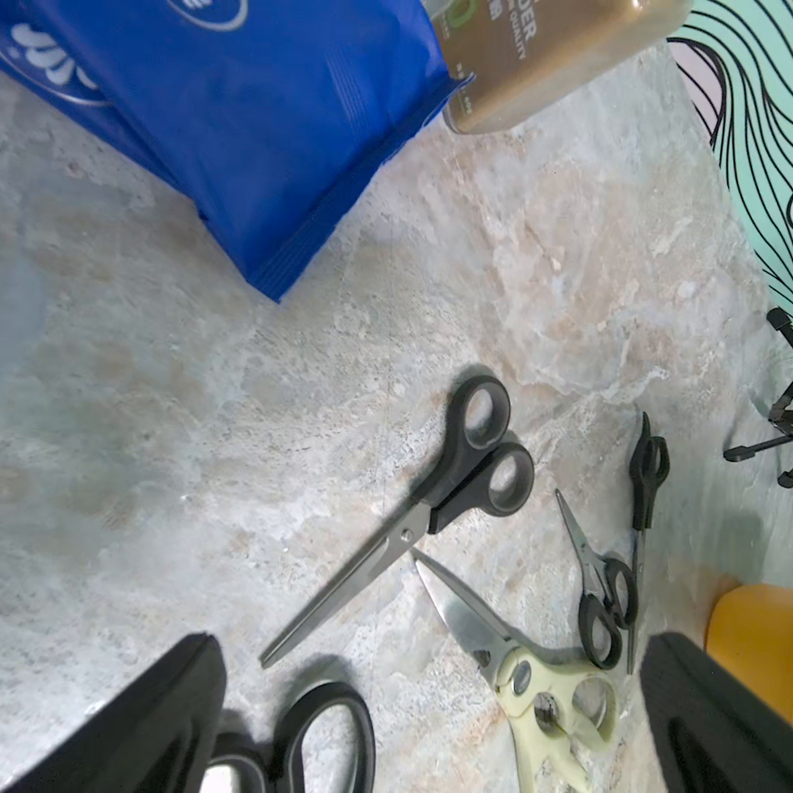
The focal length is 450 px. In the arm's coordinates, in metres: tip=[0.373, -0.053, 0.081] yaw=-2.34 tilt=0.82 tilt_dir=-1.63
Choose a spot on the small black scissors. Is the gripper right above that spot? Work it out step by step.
Small black scissors: at (232, 753)
Going straight down, the gripper lands at: (296, 566)
Error right in the image ≈ -0.021 m
Error up in the image ≈ -0.047 m
Image right, in the arm's axes = (cos(yaw), sin(yaw)) = (cos(-2.34), sin(-2.34)) = (-0.696, -0.718)
Image up, in the arm's axes = (-sin(yaw), cos(yaw)) = (0.718, -0.696)
Move = error right × image right + error up × image up = -0.021 × (-0.696, -0.718) + (-0.047) × (0.718, -0.696) = (-0.019, 0.048) m
Goal = tip + move = (0.373, -0.053) + (-0.019, 0.048) = (0.354, -0.005) m
Length of the move = √((-0.019)² + 0.048²) = 0.052 m
Lined up (within 0.02 m)? 0.052 ≥ 0.02, so no
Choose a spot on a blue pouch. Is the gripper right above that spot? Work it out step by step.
Blue pouch: at (263, 100)
Going straight down, the gripper lands at: (296, 566)
Error right in the image ≈ -0.023 m
Error up in the image ≈ 0.127 m
Image right, in the arm's axes = (cos(yaw), sin(yaw)) = (cos(-2.34), sin(-2.34)) = (-0.696, -0.718)
Image up, in the arm's axes = (-sin(yaw), cos(yaw)) = (0.718, -0.696)
Move = error right × image right + error up × image up = -0.023 × (-0.696, -0.718) + 0.127 × (0.718, -0.696) = (0.107, -0.072) m
Goal = tip + move = (0.373, -0.053) + (0.107, -0.072) = (0.480, -0.125) m
Length of the move = √(0.107² + (-0.072)²) = 0.129 m
Lined up (within 0.02 m)? 0.129 ≥ 0.02, so no
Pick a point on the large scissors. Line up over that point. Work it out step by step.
Large scissors: at (461, 486)
Going straight down, the gripper lands at: (296, 566)
Error right in the image ≈ 0.070 m
Error up in the image ≈ 0.020 m
Image right, in the arm's axes = (cos(yaw), sin(yaw)) = (cos(-2.34), sin(-2.34)) = (-0.696, -0.718)
Image up, in the arm's axes = (-sin(yaw), cos(yaw)) = (0.718, -0.696)
Move = error right × image right + error up × image up = 0.070 × (-0.696, -0.718) + 0.020 × (0.718, -0.696) = (-0.034, -0.064) m
Goal = tip + move = (0.373, -0.053) + (-0.034, -0.064) = (0.339, -0.117) m
Length of the move = √((-0.034)² + (-0.064)²) = 0.072 m
Lined up to begin with (within 0.02 m)? 0.072 ≥ 0.02, so no
